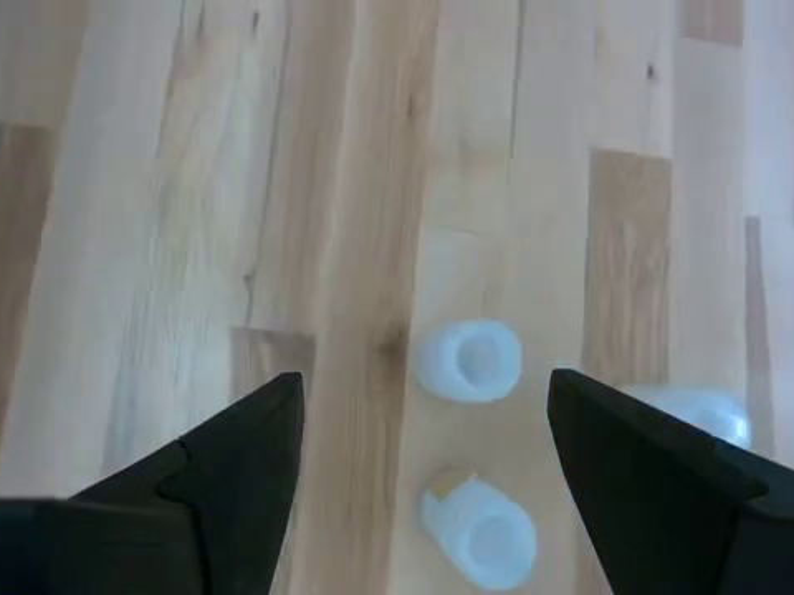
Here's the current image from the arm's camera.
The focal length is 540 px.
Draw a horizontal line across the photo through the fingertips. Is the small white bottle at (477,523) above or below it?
Below.

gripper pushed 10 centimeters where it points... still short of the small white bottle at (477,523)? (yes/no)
No.

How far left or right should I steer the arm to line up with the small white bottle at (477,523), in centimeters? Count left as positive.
-2.6

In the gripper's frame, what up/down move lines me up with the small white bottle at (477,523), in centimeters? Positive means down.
8.7

